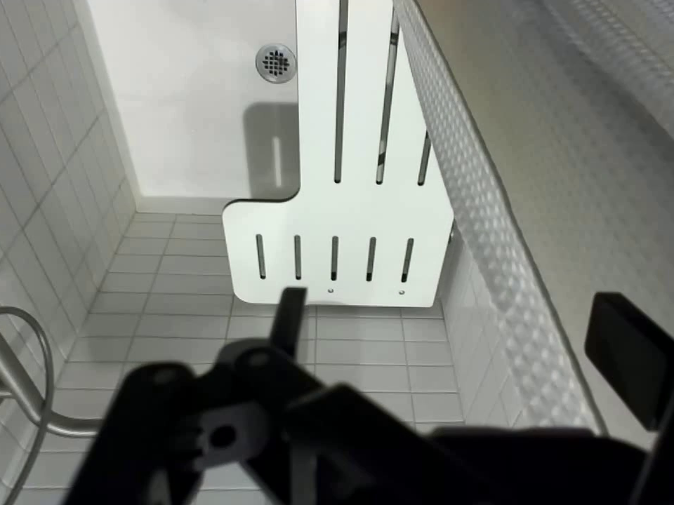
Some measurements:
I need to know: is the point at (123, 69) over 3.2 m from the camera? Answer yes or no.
no

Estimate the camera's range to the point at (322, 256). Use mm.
1269

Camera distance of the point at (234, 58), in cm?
148.2

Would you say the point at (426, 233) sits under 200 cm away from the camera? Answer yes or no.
yes

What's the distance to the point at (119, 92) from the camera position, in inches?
61.4

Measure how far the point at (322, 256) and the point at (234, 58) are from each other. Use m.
0.655

